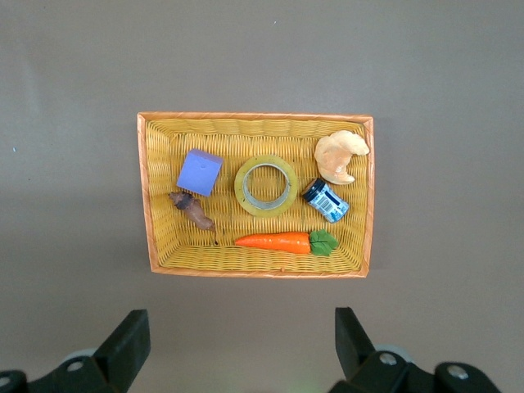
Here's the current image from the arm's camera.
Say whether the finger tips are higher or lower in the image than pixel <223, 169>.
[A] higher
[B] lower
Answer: B
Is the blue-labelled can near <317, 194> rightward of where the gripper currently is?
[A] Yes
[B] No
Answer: A
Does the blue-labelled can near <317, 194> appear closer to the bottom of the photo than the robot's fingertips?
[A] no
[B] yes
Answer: A
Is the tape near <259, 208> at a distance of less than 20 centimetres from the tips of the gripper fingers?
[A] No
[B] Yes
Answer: A
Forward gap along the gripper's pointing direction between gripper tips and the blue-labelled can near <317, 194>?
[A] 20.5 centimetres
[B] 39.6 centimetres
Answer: B
